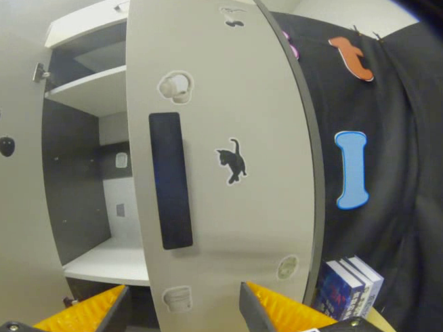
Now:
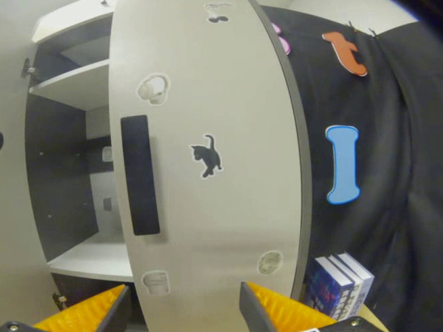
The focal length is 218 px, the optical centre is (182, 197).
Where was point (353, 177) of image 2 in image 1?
[362, 182]
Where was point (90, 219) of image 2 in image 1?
[103, 224]
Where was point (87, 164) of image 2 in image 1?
[100, 170]
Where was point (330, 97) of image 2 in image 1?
[338, 103]
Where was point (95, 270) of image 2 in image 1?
[109, 274]
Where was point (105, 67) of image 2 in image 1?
[121, 73]
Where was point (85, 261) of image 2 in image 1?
[99, 265]
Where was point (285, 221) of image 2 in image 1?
[300, 225]
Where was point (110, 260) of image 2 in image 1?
[125, 265]
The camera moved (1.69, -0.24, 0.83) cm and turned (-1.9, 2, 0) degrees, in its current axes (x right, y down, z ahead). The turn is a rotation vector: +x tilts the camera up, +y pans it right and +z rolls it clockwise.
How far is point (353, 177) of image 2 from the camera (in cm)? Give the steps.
Match in image 1: (362, 182)
Lens distortion: too large to triangulate
Estimated depth ≈ 60.3 cm
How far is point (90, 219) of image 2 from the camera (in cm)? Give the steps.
Match in image 1: (103, 224)
Lens distortion: too large to triangulate
Estimated depth ≈ 59.7 cm
